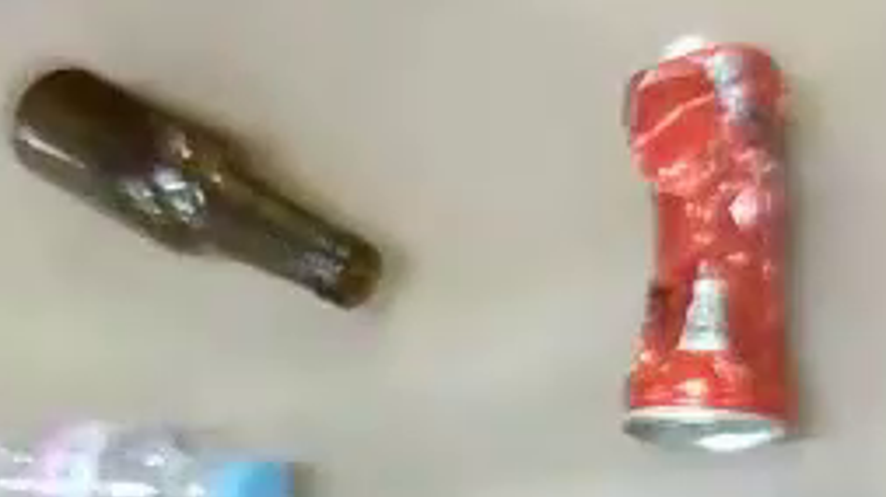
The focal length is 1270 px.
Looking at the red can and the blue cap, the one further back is the blue cap.
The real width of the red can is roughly 4.1 centimeters.
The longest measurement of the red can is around 12.9 centimeters.
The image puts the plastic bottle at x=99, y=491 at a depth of 53.8 centimeters.
